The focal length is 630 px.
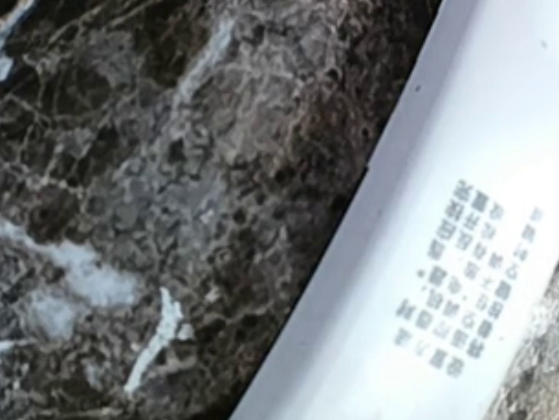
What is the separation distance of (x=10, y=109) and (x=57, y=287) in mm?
31

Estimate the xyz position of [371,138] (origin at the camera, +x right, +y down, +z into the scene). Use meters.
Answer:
(0.016, -0.012, 0.109)

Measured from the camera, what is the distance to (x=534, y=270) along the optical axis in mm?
86

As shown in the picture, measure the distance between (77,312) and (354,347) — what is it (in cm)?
4.6

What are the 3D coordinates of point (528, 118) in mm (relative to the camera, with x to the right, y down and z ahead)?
(37, -12, 87)

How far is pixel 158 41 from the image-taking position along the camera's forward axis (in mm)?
102

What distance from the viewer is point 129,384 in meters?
0.100

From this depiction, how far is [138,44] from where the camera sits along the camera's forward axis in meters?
0.102

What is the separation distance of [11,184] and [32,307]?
2.1 cm

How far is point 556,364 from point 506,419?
0.57 inches

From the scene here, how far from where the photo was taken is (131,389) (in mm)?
100

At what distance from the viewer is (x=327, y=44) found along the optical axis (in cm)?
10.8

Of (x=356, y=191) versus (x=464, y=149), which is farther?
(x=356, y=191)

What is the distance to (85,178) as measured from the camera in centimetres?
9.9

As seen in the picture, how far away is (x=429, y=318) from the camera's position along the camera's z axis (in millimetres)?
82

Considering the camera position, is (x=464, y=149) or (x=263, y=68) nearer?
(x=464, y=149)

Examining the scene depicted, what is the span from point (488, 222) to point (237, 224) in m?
0.041

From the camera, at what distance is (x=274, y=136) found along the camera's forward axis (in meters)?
0.106

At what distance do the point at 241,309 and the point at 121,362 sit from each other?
22 mm

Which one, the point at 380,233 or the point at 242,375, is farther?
the point at 242,375

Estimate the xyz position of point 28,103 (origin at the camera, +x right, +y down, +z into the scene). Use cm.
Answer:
(-4.2, -1.8, 9.8)
